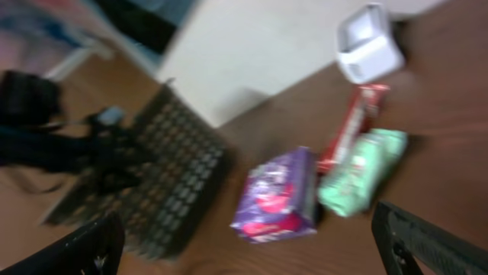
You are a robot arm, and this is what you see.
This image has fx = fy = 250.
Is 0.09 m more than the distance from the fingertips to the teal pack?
no
